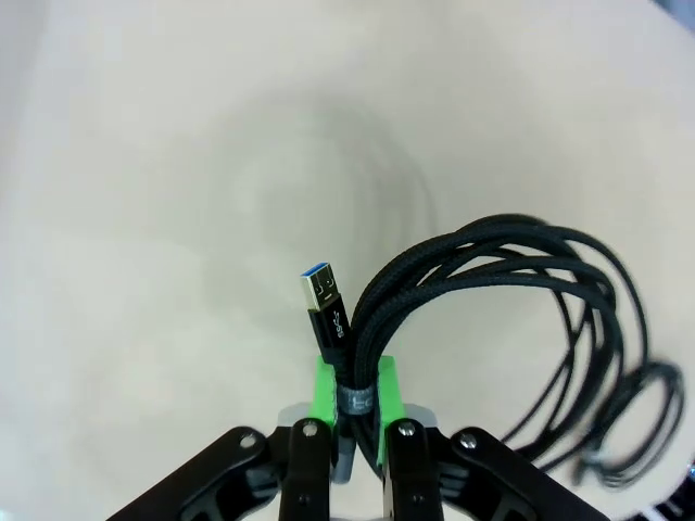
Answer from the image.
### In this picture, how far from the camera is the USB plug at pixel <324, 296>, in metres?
Roughly 0.12 metres

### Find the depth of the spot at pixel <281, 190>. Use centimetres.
Roughly 21 centimetres

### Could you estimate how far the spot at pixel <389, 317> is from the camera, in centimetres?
Roughly 12 centimetres

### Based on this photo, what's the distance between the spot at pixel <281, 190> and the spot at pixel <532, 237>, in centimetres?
Roughly 14 centimetres

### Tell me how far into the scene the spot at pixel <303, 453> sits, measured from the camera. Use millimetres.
Roughly 91 millimetres

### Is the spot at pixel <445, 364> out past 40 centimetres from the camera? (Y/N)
N

